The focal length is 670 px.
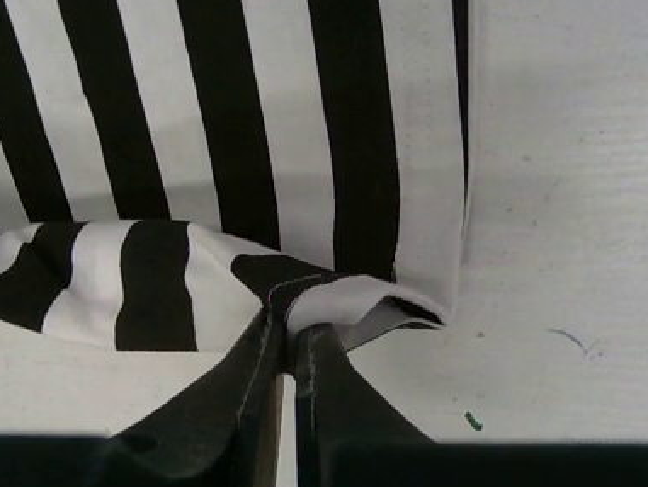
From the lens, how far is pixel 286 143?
0.655 feet

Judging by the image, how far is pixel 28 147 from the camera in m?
0.226

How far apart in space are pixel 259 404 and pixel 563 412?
0.499ft

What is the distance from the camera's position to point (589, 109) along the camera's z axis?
173 mm

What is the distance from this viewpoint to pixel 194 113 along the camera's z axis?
0.203 m

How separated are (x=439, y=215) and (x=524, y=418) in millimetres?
76

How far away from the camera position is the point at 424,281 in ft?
0.677

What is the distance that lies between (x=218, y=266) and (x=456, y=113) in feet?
0.268

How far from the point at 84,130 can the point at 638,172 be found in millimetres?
168

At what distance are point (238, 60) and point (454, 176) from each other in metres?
0.070

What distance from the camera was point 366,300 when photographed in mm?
167

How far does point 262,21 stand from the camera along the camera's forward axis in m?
0.186

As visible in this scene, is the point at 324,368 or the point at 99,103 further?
the point at 99,103

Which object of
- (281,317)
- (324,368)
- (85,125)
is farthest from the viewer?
(85,125)

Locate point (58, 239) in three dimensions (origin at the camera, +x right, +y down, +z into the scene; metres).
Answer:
(-0.090, -0.001, 0.225)

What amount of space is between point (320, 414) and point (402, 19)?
12.3cm

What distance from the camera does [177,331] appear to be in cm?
21.9

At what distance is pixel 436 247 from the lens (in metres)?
0.201

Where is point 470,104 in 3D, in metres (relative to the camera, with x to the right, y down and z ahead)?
(0.039, -0.037, 0.180)

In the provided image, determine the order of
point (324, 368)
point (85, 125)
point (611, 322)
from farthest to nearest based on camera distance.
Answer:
point (85, 125), point (611, 322), point (324, 368)

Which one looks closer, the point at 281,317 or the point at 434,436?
the point at 281,317

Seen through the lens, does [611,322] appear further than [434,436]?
No

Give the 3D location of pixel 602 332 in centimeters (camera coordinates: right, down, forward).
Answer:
(8.3, 2.7, 19.8)
